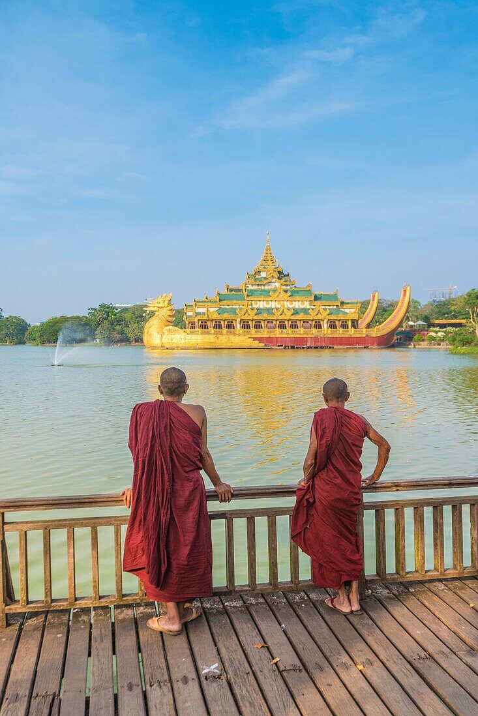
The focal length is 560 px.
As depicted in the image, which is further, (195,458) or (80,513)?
(80,513)

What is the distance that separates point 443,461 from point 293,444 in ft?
8.65

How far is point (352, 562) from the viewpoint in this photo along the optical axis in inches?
126

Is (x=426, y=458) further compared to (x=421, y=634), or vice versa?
(x=426, y=458)

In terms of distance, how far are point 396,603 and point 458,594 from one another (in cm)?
43

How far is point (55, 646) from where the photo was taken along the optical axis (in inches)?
114

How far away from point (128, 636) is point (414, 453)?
25.1ft

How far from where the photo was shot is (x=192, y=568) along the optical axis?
299cm

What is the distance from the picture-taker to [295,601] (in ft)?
11.1

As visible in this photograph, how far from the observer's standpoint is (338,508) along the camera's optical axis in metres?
3.15

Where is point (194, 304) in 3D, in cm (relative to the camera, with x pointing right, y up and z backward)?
(-543, 640, -6713)

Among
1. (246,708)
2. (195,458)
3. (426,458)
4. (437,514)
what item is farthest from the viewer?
(426,458)

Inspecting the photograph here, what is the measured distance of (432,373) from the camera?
26588 millimetres

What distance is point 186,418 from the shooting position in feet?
9.63

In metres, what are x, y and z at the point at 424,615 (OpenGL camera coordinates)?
(1.06, -1.47, -3.18)

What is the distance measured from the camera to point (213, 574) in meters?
5.17

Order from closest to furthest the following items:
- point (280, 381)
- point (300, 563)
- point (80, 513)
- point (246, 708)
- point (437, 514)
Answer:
point (246, 708) → point (437, 514) → point (300, 563) → point (80, 513) → point (280, 381)

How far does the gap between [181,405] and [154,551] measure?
30.4 inches

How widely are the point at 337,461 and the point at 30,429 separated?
10.5m

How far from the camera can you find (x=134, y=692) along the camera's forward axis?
252 cm

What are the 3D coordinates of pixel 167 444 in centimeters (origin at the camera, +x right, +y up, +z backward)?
(-37, -45, -287)

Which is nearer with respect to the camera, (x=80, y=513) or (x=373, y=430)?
(x=373, y=430)

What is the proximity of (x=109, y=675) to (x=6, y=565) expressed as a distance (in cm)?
90
